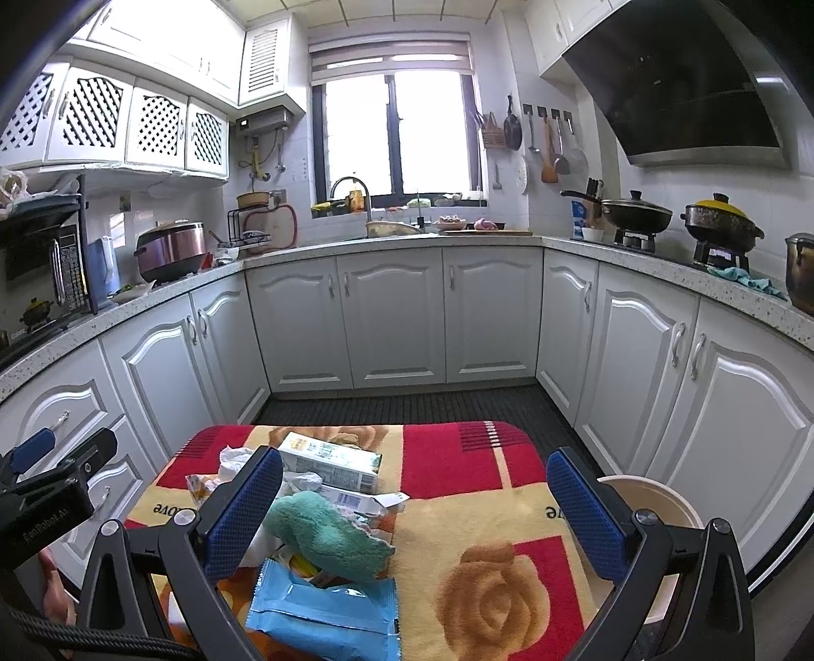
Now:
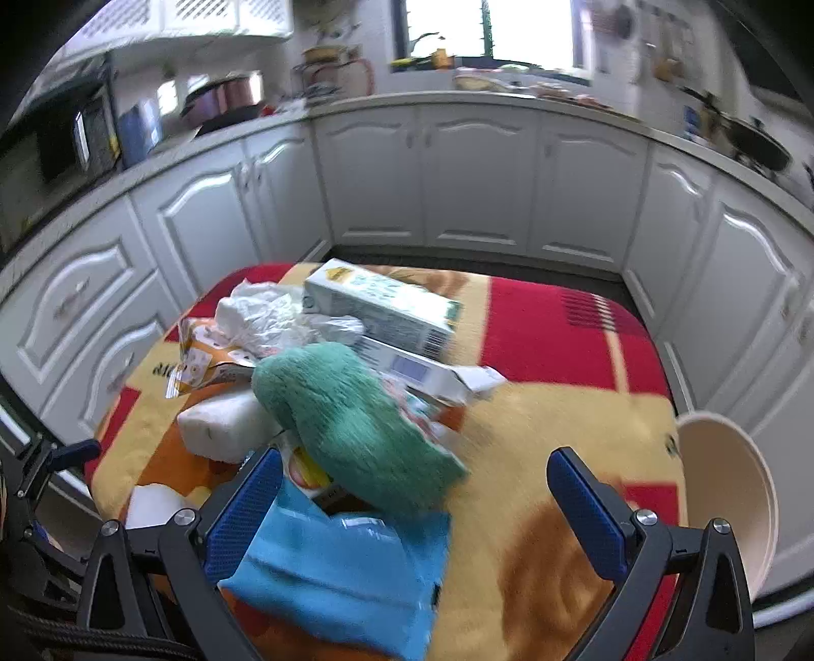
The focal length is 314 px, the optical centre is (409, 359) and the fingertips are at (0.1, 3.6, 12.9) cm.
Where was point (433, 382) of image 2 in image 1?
[362, 506]
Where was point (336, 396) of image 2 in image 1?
[316, 520]
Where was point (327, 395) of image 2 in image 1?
[312, 520]
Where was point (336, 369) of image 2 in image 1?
[314, 506]
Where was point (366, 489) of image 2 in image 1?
[341, 567]
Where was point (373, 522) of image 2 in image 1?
[350, 589]
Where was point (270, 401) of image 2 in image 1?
[278, 527]
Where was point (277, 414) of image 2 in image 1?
[282, 534]
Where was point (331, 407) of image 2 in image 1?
[315, 526]
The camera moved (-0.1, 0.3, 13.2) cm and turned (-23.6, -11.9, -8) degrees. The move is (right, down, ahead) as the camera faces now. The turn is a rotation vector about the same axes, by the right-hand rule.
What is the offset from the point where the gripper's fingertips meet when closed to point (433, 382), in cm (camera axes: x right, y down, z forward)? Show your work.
Match in image 1: (362, 506)
Lens distortion: too large to triangulate
Depth by eye ≈ 18.9 cm
Right of the camera = (x - centre x) * depth / focal length = (433 - 409) * 18.9 / 314 = 1.4 cm
Down from the camera = (y - centre y) * depth / focal length = (382 - 359) * 18.9 / 314 = 1.4 cm
From the fingertips = (right, down, depth) - fingertips = (1.4, 1.4, 18.9) - (0.1, 3.6, 12.9) = (1.3, -2.2, 6.0) cm
Between the fingers? no
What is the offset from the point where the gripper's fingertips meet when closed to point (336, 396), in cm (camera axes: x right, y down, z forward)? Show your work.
Match in image 1: (316, 520)
Lens distortion: too large to triangulate
Depth by eye ≈ 14.5 cm
Right of the camera = (x - centre x) * depth / focal length = (336 - 409) * 14.5 / 314 = -3.4 cm
Down from the camera = (y - centre y) * depth / focal length = (396 - 359) * 14.5 / 314 = 1.7 cm
From the fingertips = (right, down, depth) - fingertips = (-3.4, 1.7, 14.5) - (0.1, 3.6, 12.9) = (-3.5, -1.9, 1.6) cm
Between the fingers? no
